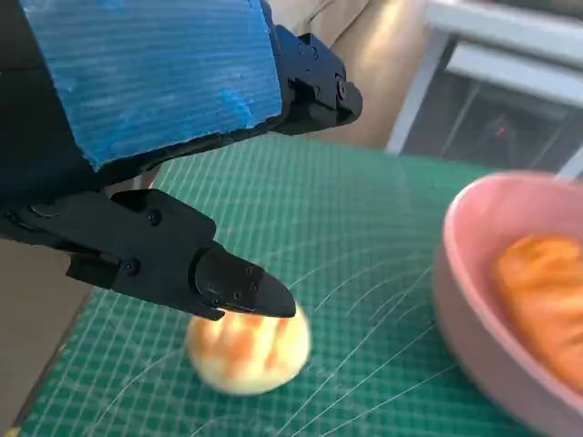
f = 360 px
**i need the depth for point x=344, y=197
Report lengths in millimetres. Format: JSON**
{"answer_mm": 374}

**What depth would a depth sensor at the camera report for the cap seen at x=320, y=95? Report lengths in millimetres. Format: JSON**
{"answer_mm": null}

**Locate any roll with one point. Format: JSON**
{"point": [248, 350]}

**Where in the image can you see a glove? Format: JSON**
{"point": null}

